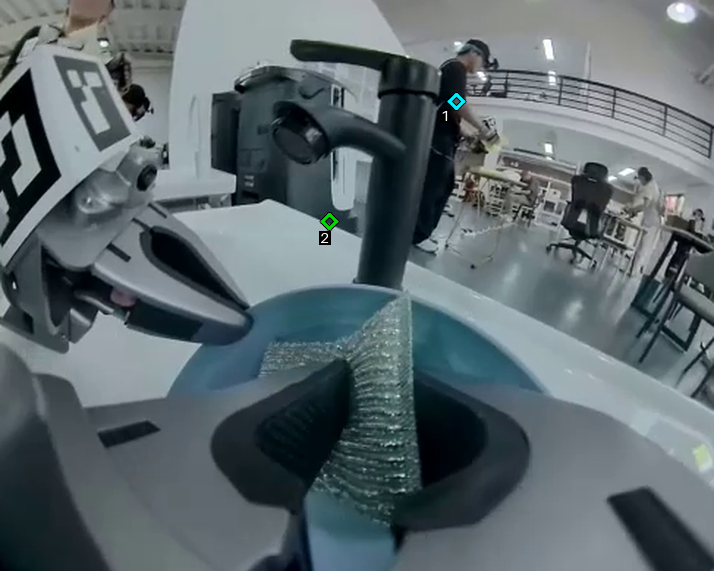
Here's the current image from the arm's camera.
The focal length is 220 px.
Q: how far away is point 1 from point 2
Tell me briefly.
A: The estimated distance from point 1 to point 2 is 105.6 cm.
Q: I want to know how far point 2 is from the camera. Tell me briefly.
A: Looking through the camera, point 2 is about 127.7 cm away.
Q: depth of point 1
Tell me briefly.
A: The estimated depth of point 1 from the camera is 92.8 cm.
